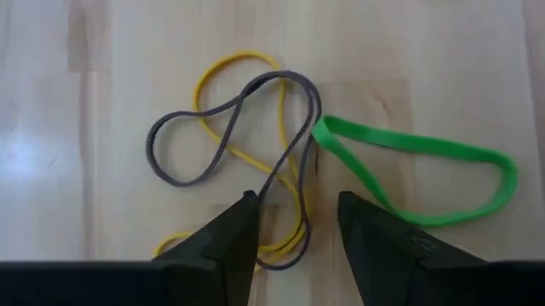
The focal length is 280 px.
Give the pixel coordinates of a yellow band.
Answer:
(209, 81)

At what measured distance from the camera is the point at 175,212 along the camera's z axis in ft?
0.388

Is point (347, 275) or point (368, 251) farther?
point (347, 275)

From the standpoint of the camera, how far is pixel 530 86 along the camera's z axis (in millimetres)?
103

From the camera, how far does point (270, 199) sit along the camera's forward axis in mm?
113

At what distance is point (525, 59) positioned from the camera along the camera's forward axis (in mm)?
104

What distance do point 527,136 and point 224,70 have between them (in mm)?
121

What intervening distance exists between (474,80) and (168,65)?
0.127 meters

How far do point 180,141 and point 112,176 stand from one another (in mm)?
35

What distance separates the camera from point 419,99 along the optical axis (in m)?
0.108

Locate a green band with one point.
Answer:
(427, 170)

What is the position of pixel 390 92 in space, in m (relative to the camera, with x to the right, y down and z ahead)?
(0.046, -0.025, 0.110)

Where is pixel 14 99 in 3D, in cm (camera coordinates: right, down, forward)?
(-12.7, -2.7, 13.3)

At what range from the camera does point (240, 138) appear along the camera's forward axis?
11.7 cm

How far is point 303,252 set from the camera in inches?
4.33

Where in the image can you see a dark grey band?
[230,127]

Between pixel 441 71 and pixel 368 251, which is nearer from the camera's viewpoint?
pixel 368 251

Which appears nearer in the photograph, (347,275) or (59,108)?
(347,275)

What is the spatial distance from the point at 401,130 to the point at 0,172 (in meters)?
0.184

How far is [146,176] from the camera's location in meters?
0.121
